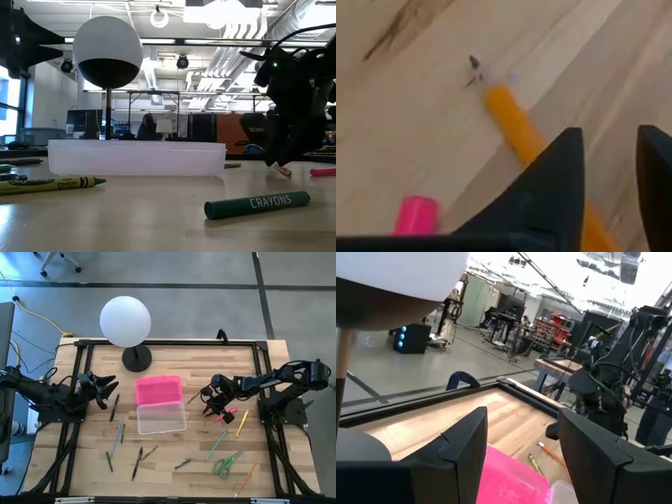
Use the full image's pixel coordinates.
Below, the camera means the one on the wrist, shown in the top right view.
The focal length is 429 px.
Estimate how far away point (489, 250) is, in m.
0.04
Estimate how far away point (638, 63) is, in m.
0.13
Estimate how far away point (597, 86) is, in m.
0.13
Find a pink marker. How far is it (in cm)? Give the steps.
Position in the image: (413, 214)
Opposite edges: (398, 216), (439, 216)
Span in pixels = 439 - 398 = 41 px
Real span: about 1.0 cm
Depth = focal length * real span / span in pixels = 429 * 1.0 / 41 = 10.5 cm
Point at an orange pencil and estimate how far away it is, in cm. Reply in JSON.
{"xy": [532, 142], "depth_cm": 11.9}
